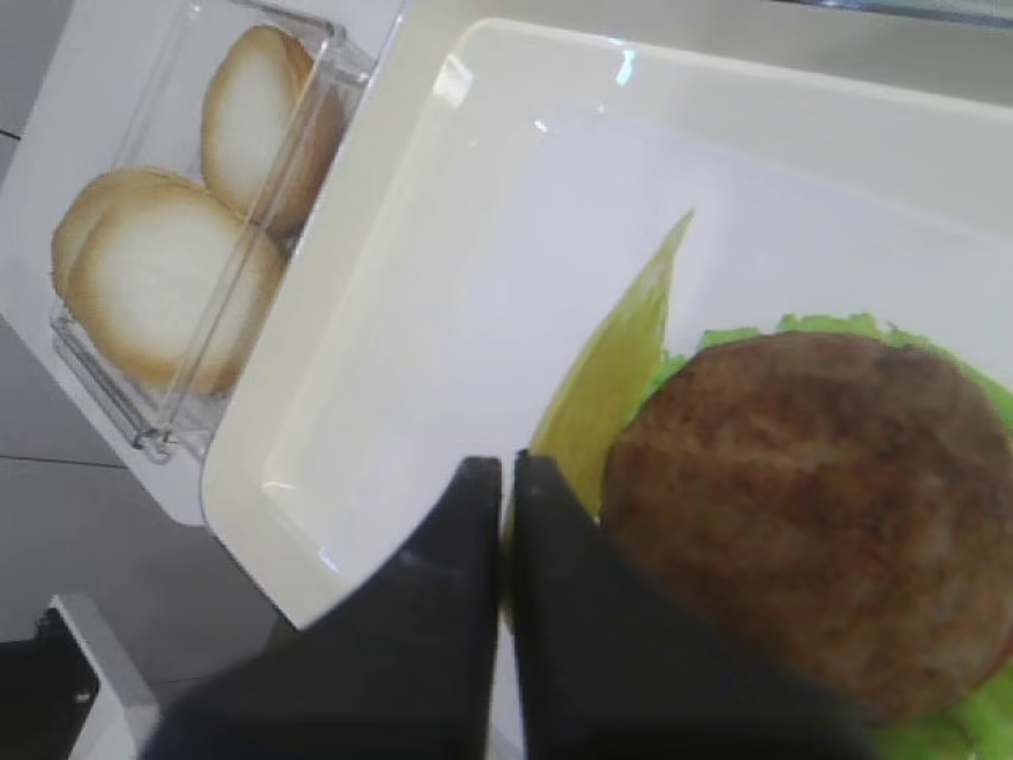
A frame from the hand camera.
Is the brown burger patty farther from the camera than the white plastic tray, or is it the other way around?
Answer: white plastic tray
